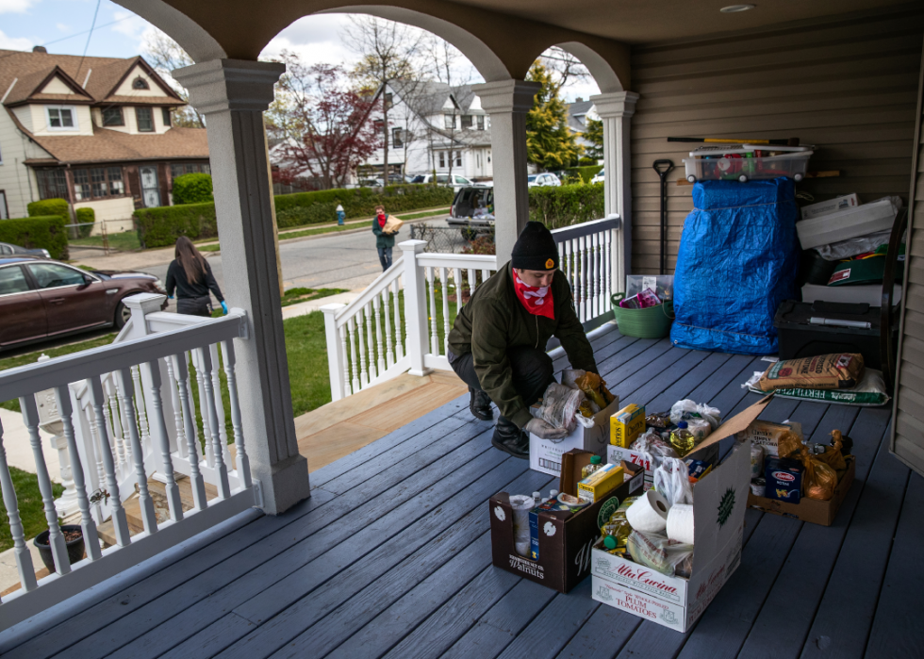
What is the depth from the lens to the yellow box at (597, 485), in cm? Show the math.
Opposite edges: (578, 497), (622, 469)
Physical span across the view ≈ 18.3 cm
Apparent span = √((622 - 578)² + (497 - 469)²) = 52 px
Focal length ≈ 680 px
Depth = focal length · physical span / apparent span = 680 · 18.3 / 52 = 239.3 cm
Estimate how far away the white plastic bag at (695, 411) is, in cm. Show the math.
Opposite edges: (670, 410), (720, 418)
Physical span across the view ≈ 23.4 cm
Apparent span = √((720 - 670)² + (418 - 410)²) = 51 px
Depth = focal length · physical span / apparent span = 680 · 23.4 / 51 = 312.0 cm
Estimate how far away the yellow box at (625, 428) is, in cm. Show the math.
Opposite edges: (627, 405), (627, 447)
Physical span across the view ≈ 17.9 cm
Apparent span = 447 - 405 = 42 px
Depth = focal length · physical span / apparent span = 680 · 17.9 / 42 = 289.8 cm
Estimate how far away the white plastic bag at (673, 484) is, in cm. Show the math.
Opposite edges: (672, 457), (672, 504)
Physical span across the view ≈ 14.6 cm
Apparent span = 504 - 457 = 47 px
Depth = focal length · physical span / apparent span = 680 · 14.6 / 47 = 211.2 cm
